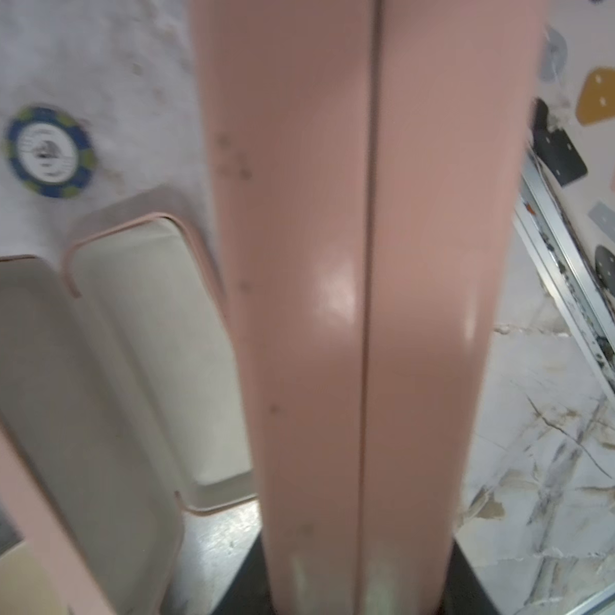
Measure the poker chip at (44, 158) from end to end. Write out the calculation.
Physical size ~ 4.2 cm
Endpoints: (25, 185), (74, 119)
Size in the image = sqrt((74 - 25)**2 + (185 - 119)**2) = 82 px
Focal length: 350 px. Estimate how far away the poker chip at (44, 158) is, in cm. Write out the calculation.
Depth = focal length * physical size / size in the image = 350 * 4.2 / 82 = 17.9 cm
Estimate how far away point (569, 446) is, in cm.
24.0
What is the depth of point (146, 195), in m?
0.18
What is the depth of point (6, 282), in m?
0.15
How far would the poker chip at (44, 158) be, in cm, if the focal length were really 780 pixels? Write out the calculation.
Depth = focal length * physical size / size in the image = 780 * 4.2 / 82 = 40.0 cm
